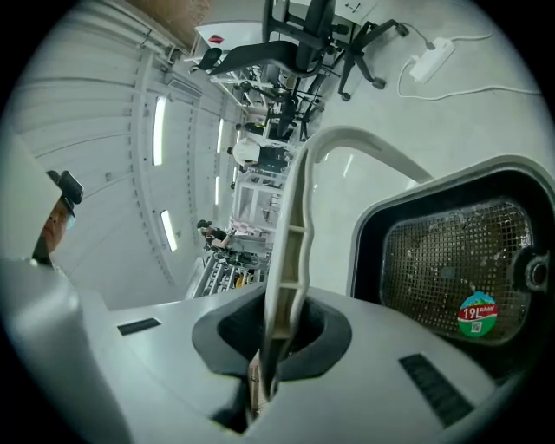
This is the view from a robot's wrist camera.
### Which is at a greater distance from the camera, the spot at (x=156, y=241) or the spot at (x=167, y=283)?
the spot at (x=167, y=283)

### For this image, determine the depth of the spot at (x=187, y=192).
3.61 metres

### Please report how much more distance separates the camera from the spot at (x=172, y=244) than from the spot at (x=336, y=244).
1.98 metres

